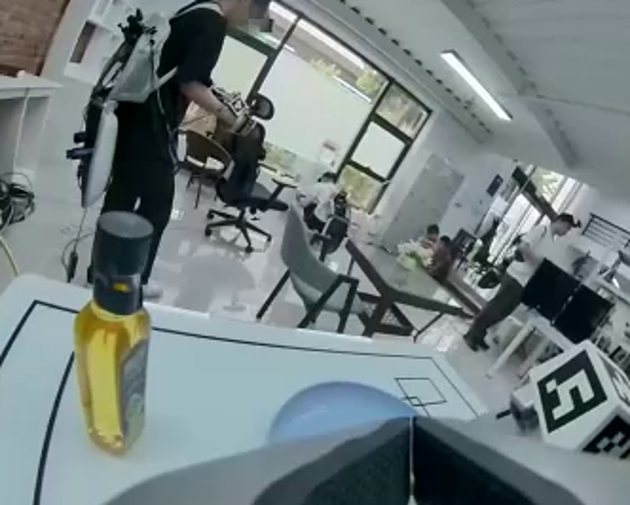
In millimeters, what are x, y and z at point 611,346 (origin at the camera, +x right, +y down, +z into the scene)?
(3186, 1013, 1922)

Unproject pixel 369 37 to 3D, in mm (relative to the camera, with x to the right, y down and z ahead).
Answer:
(557, -3019, 3531)

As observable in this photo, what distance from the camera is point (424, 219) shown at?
4664mm

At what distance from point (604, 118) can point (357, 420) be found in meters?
3.60

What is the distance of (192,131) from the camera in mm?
2837

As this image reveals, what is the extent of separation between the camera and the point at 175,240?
2284 mm

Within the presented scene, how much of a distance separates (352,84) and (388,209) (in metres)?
2.08

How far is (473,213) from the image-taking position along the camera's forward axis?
4.80 meters

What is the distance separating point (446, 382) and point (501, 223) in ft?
16.18

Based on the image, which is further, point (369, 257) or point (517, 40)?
point (517, 40)

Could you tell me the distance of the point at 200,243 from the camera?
2.41 meters

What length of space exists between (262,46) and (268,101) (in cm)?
232.2

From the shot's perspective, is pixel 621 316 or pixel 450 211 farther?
pixel 450 211

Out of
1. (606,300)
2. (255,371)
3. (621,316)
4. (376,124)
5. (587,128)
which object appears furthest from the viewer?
(376,124)

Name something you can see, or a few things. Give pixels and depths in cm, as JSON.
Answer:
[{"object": "pale blue plate", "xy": [334, 414], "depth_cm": 34.8}]

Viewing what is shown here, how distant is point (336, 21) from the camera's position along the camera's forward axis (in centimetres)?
354.8

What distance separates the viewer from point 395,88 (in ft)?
13.83

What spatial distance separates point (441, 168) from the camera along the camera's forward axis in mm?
4322
